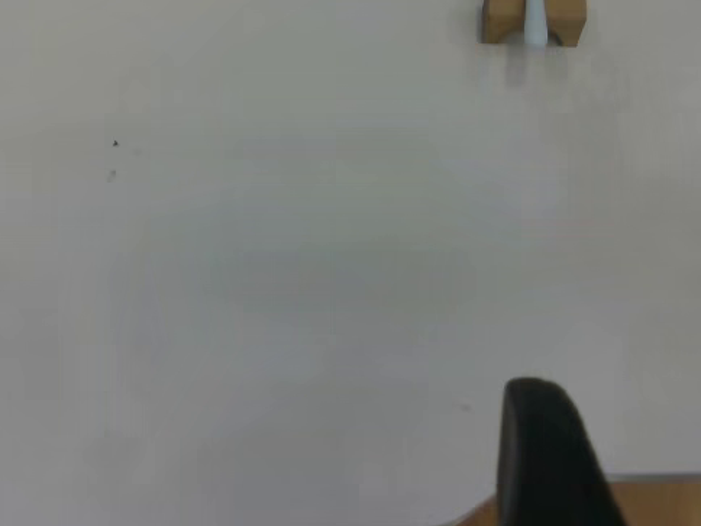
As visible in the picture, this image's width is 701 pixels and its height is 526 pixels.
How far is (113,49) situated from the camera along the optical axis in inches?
22.61

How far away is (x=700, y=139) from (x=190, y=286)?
319mm

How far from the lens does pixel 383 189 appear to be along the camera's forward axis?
53.1 cm

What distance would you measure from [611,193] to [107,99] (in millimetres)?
316

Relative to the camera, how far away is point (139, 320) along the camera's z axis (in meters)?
0.50

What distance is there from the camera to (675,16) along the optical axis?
1.910 feet

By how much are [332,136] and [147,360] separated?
17.5 cm

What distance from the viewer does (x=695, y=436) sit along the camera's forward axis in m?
0.47

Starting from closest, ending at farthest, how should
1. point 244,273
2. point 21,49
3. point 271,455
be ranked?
point 271,455 → point 244,273 → point 21,49

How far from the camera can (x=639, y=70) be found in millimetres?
565

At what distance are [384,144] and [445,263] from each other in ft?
0.29

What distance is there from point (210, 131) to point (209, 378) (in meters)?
0.16

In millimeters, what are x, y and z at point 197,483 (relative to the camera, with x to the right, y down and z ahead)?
(-79, 113, 461)

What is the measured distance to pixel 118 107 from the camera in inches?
21.87

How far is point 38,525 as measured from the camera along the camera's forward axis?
453 mm

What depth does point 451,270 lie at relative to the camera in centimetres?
50.9

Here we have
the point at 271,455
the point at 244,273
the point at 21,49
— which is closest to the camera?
the point at 271,455

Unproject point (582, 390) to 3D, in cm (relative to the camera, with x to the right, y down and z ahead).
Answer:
(12.4, 6.8, 48.0)

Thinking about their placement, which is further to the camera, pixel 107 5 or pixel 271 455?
pixel 107 5

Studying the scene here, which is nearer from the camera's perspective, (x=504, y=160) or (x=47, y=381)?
(x=47, y=381)

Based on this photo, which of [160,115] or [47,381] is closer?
[47,381]

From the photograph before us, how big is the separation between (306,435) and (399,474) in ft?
0.17

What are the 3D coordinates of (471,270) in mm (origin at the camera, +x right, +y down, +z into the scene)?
(69, 4, 509)
